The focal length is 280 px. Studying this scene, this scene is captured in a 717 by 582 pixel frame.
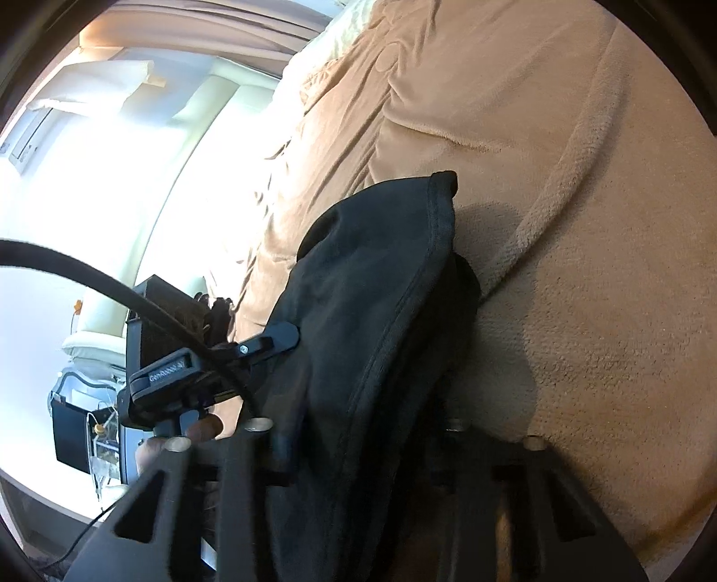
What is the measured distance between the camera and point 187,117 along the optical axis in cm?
103.3

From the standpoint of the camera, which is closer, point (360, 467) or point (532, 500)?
point (532, 500)

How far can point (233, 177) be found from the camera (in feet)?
2.824

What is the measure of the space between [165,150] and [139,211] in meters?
0.355

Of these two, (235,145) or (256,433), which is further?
(235,145)

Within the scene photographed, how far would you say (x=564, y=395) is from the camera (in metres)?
0.074

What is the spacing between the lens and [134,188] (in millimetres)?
889

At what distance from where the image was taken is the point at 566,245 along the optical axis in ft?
0.278

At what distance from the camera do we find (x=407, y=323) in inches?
3.31

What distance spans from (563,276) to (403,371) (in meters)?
0.071

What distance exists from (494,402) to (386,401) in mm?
51

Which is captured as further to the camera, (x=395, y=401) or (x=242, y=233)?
(x=242, y=233)

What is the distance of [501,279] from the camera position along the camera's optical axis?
0.352 ft

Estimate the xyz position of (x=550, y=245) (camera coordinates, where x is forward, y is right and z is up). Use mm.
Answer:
(90, 78, 23)

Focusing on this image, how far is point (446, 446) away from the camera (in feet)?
0.222

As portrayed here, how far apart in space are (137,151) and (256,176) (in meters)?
0.843

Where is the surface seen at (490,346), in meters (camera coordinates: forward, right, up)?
(0.106, 0.056, -0.018)
